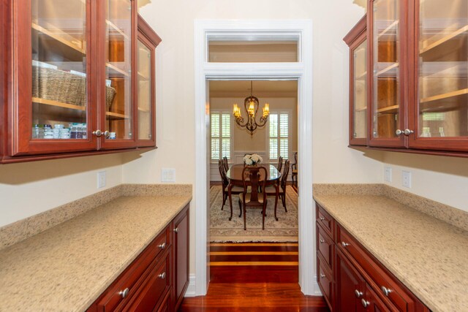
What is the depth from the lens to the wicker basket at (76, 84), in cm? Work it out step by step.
Edges: (32, 81), (115, 94)
Actual span across the line of sight ≈ 35.8 cm
Apparent span = √((115 - 32)² + (94 - 81)²) = 84 px
Focal length ≈ 230 px
Distance = focal length × actual span / apparent span = 230 × 35.8 / 84 = 98.0 cm
